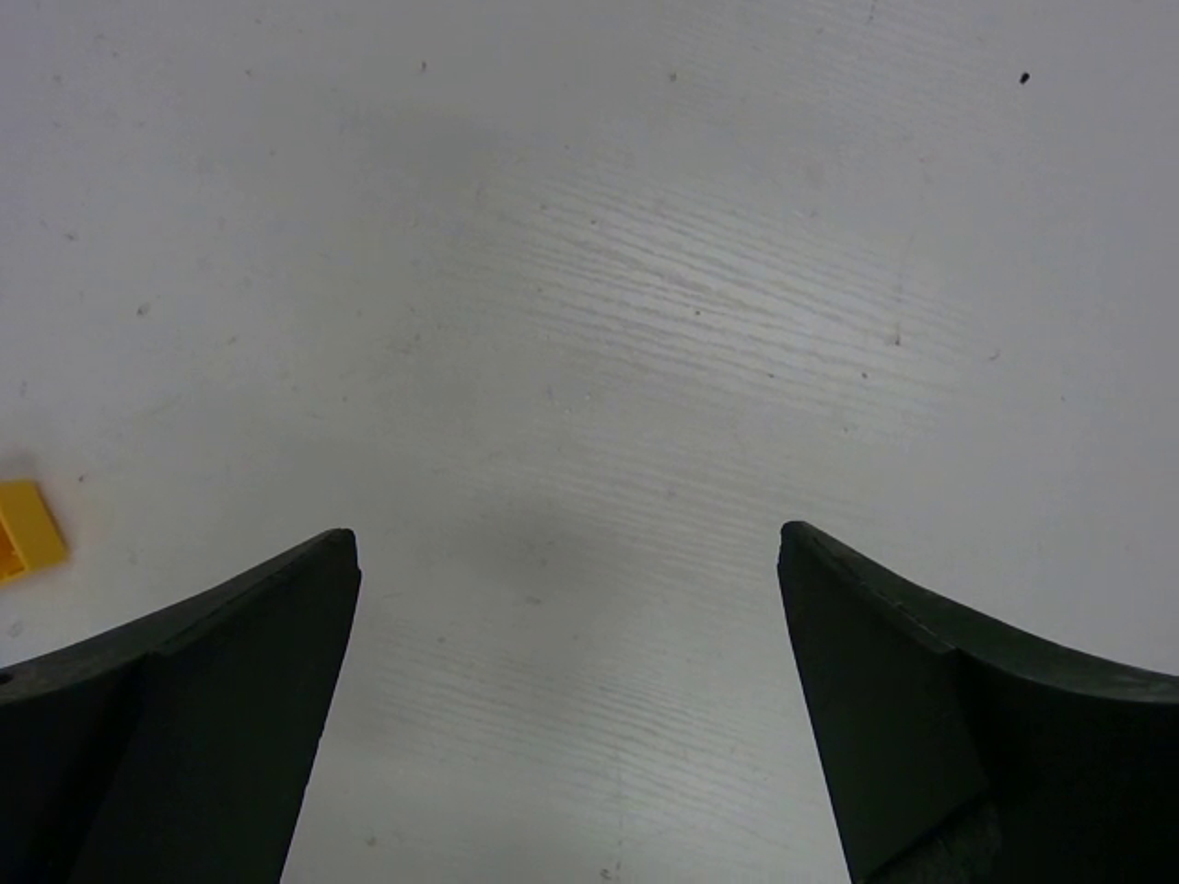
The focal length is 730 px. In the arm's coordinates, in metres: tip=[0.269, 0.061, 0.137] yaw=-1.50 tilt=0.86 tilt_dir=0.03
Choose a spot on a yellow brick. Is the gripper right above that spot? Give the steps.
Yellow brick: pixel (26, 531)
Spot straight below the gripper: (567, 497)
Gap right in the picture ≈ -0.183 m
Gap up in the picture ≈ -0.007 m
Picture right, in the arm's axes = (cos(yaw), sin(yaw)) = (cos(-1.50), sin(-1.50)) = (0.071, -0.997)
Picture up, in the arm's axes = (-sin(yaw), cos(yaw)) = (0.997, 0.071)
Move = gap right · picture right + gap up · picture up = -0.183 · (0.071, -0.997) + (-0.007) · (0.997, 0.071) = (-0.020, 0.182) m
Target = tip + move = (0.269, 0.061) + (-0.020, 0.182) = (0.249, 0.243) m
Distance to move = √((-0.020)² + 0.182²) = 0.183 m
Lined up (within 0.02 m)? 0.183 ≥ 0.02, so no
